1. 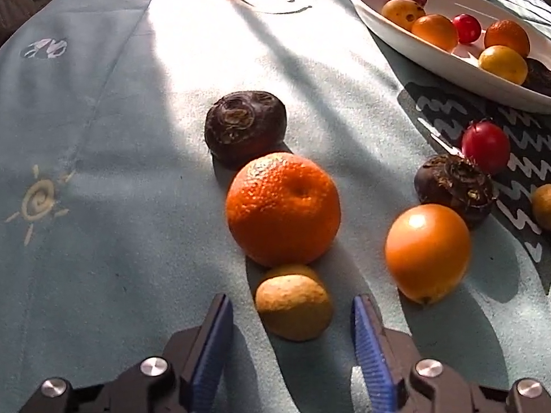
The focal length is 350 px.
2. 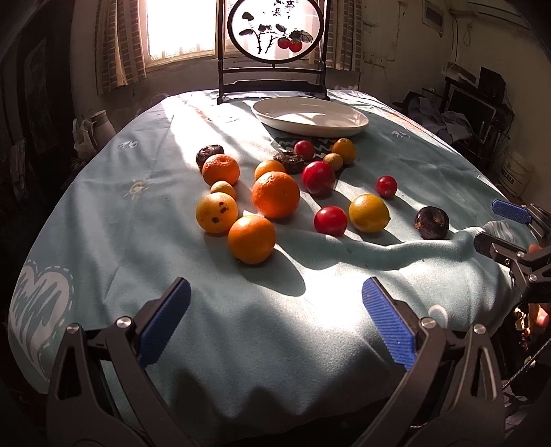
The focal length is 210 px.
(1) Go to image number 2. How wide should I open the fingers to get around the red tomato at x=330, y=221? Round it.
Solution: about 3cm
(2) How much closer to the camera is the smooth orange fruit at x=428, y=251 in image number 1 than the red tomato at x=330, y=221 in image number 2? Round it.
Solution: 7cm
